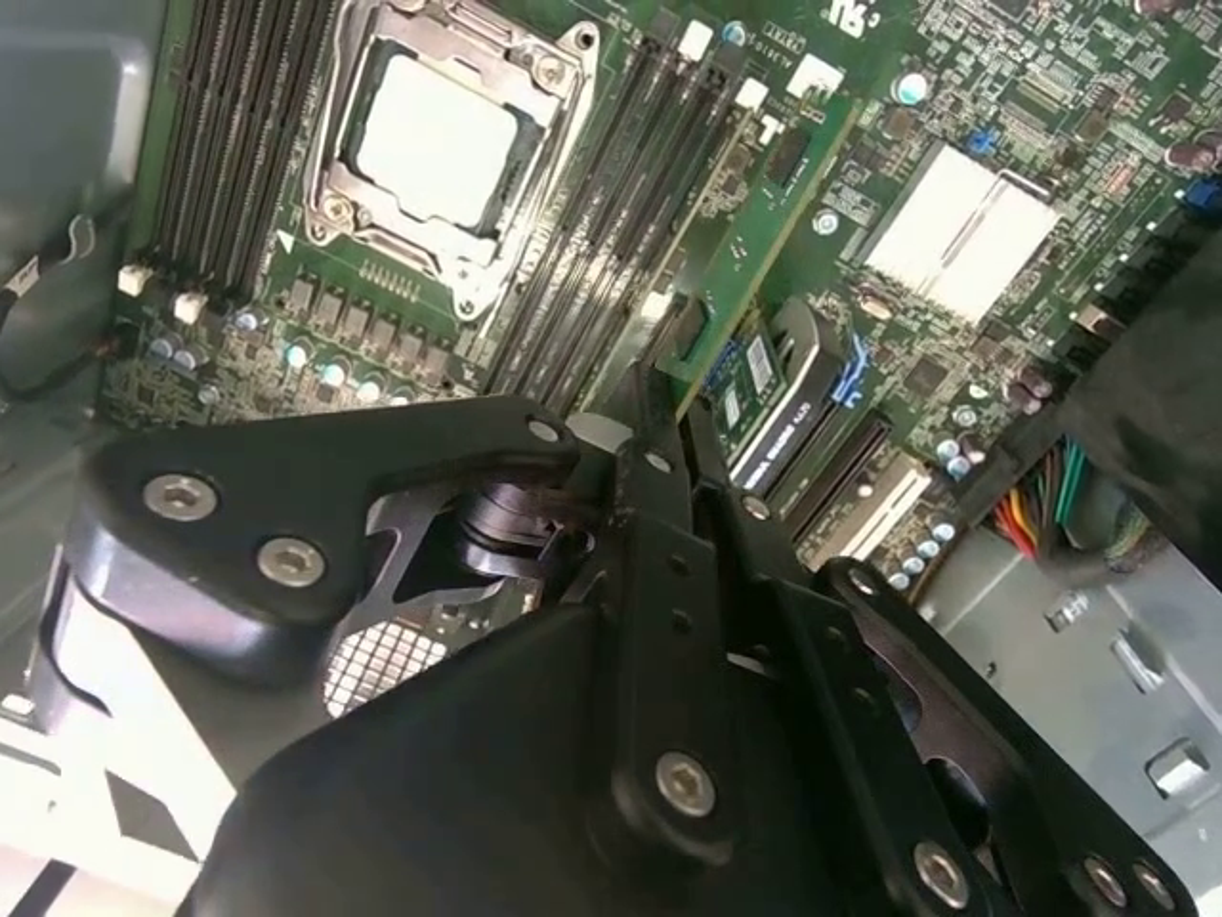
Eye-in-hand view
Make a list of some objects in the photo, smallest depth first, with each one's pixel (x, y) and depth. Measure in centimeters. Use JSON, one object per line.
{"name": "black memory slot", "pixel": [189, 88], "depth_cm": 23.7}
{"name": "black memory slot", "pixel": [281, 125], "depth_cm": 24.1}
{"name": "black memory slot", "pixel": [218, 142], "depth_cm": 24.4}
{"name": "black memory slot", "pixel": [237, 151], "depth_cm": 24.5}
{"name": "green computer motherboard", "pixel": [365, 203], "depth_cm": 24.6}
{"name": "multicolored wire bundle", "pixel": [1035, 514], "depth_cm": 24.8}
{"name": "black memory slot", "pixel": [638, 251], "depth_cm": 25.2}
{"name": "black memory slot", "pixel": [193, 188], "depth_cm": 25.4}
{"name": "black memory slot", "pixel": [243, 226], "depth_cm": 26.0}
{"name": "black memory slot", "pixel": [566, 310], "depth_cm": 26.3}
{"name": "black memory slot", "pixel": [873, 430], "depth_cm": 26.8}
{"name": "black memory slot", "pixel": [814, 444], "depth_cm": 28.0}

